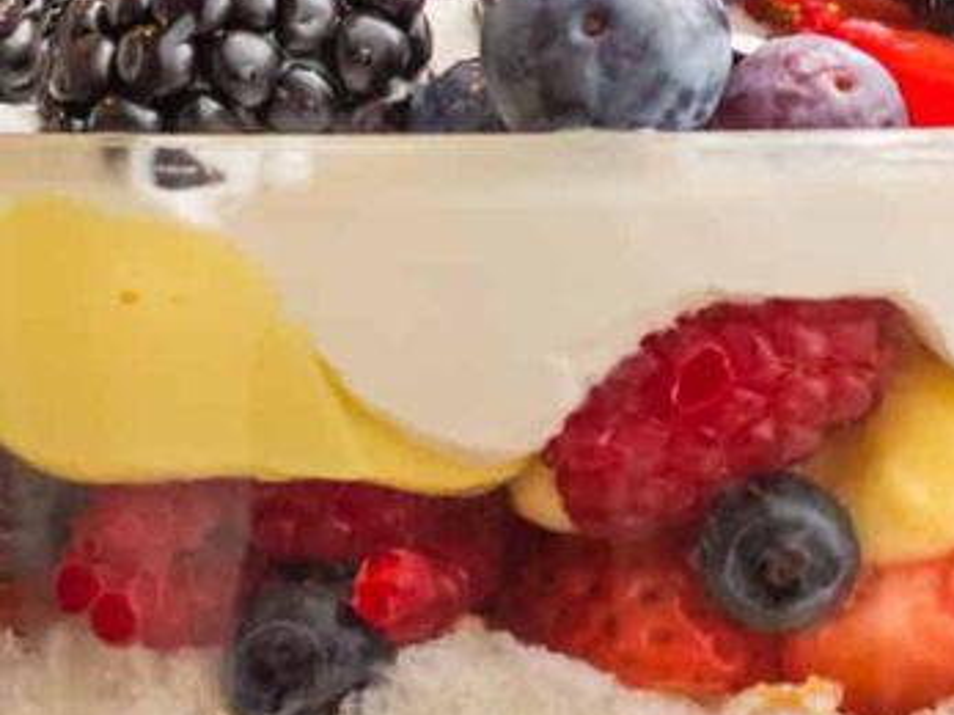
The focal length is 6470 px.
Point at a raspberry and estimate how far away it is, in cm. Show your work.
Location: (718, 405)
Endpoints: (559, 485), (897, 317)
Size in the image = √((897 - 559)² + (485 - 317)²) = 377 px
True size ≈ 2.4 cm
Distance = focal length × true size / size in the image = 6470 × 2.4 / 377 = 41.2 cm
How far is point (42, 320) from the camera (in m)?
0.426
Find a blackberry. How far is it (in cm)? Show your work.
Location: (246, 34)
Endpoints: (45, 70), (422, 6)
Size in the image = √((422 - 45)² + (70 - 6)²) = 382 px
True size ≈ 2.5 cm
Distance = focal length × true size / size in the image = 6470 × 2.5 / 382 = 42.3 cm
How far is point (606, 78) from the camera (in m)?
0.420
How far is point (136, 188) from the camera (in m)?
0.420
